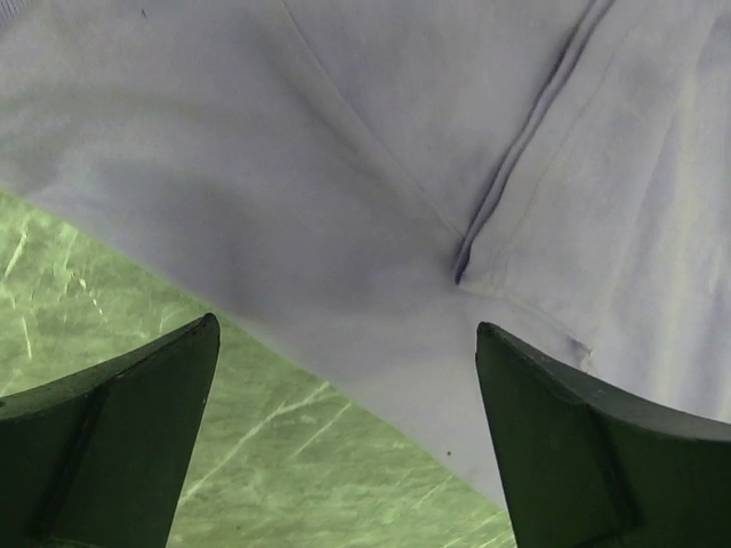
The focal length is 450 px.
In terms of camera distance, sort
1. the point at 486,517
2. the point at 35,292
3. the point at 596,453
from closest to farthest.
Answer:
the point at 596,453
the point at 35,292
the point at 486,517

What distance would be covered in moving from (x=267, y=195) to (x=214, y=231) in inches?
0.94

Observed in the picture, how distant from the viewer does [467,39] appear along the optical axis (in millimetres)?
145

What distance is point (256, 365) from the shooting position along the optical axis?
201 millimetres

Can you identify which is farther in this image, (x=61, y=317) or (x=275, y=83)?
(x=61, y=317)

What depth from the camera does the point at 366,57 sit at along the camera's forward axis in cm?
14.2

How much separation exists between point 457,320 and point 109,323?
0.148 meters

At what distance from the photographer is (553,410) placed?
0.089 m

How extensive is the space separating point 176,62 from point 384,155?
7.2 cm

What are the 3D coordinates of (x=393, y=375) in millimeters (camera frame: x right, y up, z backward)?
(15, -48, -221)

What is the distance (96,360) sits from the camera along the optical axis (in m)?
0.182

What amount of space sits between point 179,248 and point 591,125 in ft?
0.532

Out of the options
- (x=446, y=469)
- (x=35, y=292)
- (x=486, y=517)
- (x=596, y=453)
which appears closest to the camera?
(x=596, y=453)

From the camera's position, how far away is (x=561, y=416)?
85 millimetres

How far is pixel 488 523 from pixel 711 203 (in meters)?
0.257

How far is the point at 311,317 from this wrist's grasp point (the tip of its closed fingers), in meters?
0.046

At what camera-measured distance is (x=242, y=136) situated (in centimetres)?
14.7

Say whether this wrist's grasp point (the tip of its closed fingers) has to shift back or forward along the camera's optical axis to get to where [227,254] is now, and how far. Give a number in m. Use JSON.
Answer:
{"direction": "forward", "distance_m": 0.019}

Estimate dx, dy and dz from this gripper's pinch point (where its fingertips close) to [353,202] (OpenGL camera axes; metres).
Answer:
(0.002, 0.046, -0.019)

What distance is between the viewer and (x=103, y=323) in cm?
17.4

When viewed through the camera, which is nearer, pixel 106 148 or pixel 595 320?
pixel 106 148

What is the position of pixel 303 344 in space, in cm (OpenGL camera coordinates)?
(-2.7, -3.0, -20.0)

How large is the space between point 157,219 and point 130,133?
0.030m

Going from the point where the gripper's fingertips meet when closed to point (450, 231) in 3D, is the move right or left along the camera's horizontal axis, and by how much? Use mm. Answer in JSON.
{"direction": "right", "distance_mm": 41}

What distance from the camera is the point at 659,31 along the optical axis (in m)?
0.156

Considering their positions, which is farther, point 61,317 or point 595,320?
point 595,320

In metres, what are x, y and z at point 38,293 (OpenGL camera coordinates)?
(-0.119, -0.006, -0.162)
